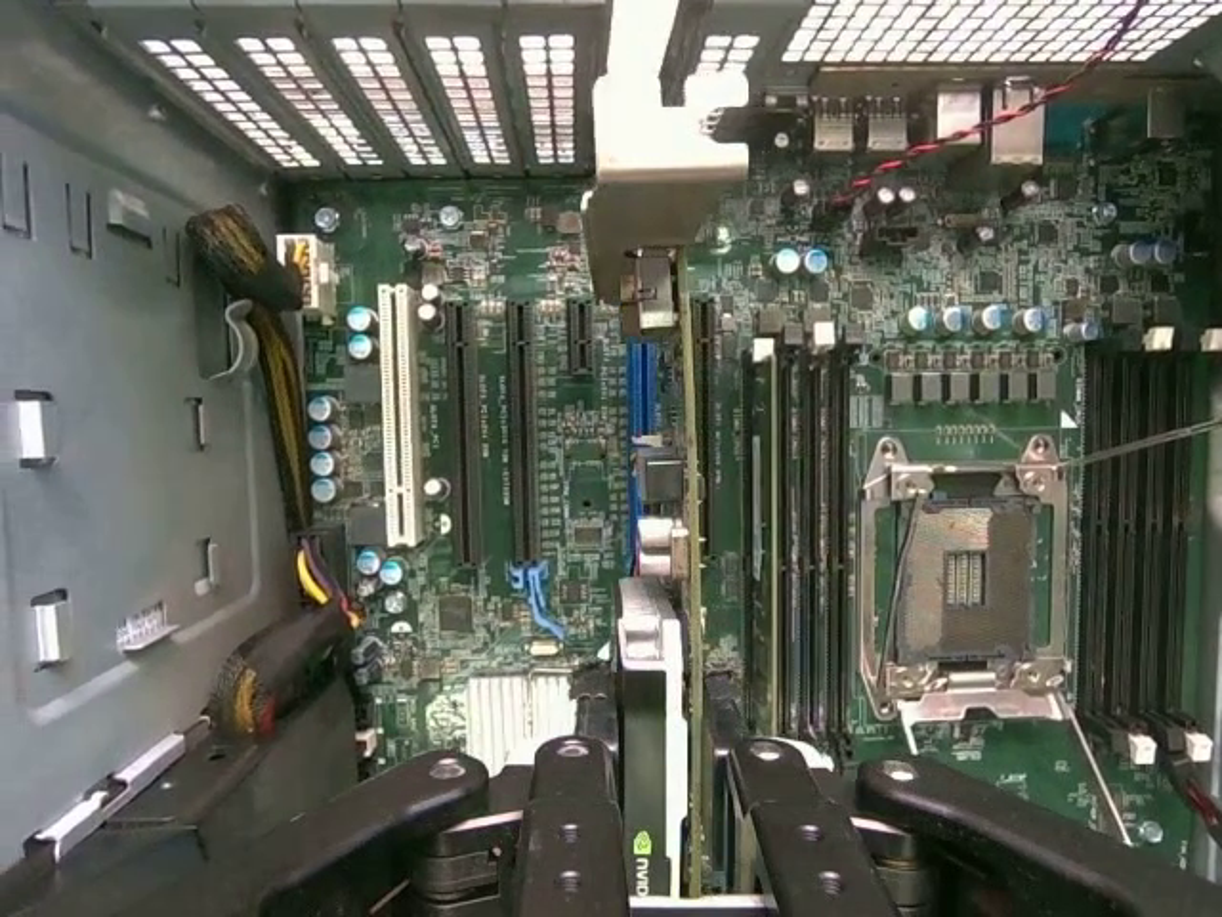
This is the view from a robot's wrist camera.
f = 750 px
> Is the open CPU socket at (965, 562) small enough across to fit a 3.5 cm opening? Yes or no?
no
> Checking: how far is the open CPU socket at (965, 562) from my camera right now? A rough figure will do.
about 27 cm
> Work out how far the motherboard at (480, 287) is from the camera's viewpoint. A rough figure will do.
about 26 cm
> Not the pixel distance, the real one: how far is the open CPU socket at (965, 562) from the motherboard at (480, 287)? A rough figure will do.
about 20 cm
